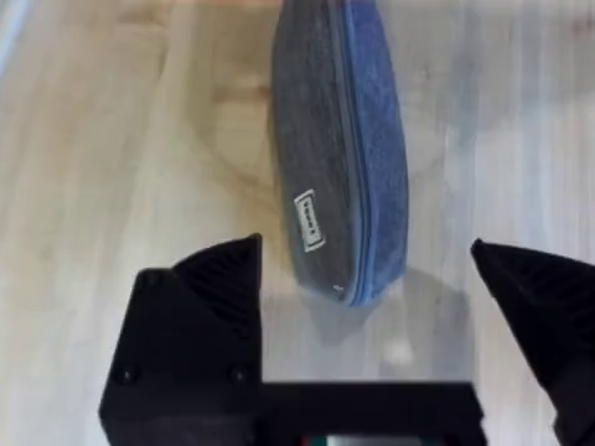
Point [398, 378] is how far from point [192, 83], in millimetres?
275 millimetres
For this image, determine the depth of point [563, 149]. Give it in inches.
14.2 inches
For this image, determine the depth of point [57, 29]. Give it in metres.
0.379 metres
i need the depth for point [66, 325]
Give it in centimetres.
31.4 centimetres
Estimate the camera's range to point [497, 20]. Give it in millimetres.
393 millimetres
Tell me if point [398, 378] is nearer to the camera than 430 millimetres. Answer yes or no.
yes
